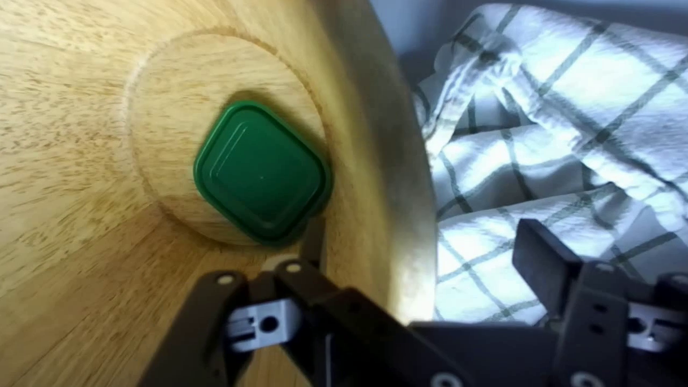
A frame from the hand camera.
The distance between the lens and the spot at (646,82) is 188 millimetres.
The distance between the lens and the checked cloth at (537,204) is 215 millimetres.
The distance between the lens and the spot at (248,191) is 289 millimetres.
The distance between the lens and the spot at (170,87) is 280 millimetres.
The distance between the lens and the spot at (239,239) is 308 millimetres.
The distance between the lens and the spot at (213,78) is 270 millimetres.
